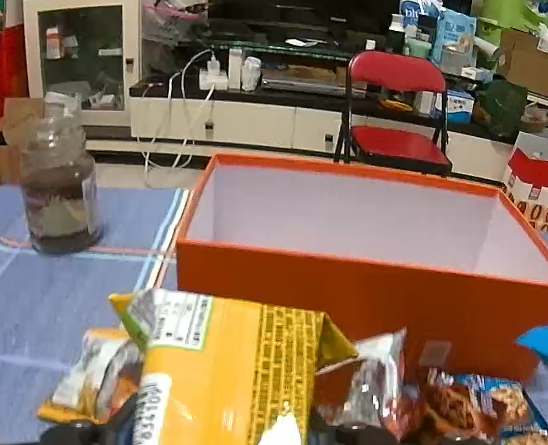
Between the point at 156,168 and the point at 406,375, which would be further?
the point at 156,168

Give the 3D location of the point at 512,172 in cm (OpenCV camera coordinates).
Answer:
(83.9, -19.7, 151.6)

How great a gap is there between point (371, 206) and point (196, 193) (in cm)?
18.0

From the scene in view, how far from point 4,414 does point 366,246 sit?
14.18 inches

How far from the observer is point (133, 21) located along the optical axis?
1546 mm

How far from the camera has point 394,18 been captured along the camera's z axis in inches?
62.06

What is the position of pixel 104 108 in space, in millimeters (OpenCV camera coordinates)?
(-632, -449, 1689)

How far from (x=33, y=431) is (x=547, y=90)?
1910 millimetres

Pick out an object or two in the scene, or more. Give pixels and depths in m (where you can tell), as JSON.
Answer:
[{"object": "glass jar", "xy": [59, 186]}, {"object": "orange box", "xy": [371, 272], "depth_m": 0.289}, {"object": "yellow packet", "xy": [226, 414], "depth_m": 0.107}]

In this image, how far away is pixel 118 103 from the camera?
167.9 cm

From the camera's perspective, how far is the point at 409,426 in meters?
0.23

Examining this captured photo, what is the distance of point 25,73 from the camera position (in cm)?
165.7

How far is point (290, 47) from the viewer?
158.9 cm

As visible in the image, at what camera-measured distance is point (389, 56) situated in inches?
52.42

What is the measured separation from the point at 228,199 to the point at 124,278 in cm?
12.5

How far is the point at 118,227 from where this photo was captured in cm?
50.4

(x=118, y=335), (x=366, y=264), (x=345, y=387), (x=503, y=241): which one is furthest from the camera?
(x=503, y=241)

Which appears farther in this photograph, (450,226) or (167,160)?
(167,160)
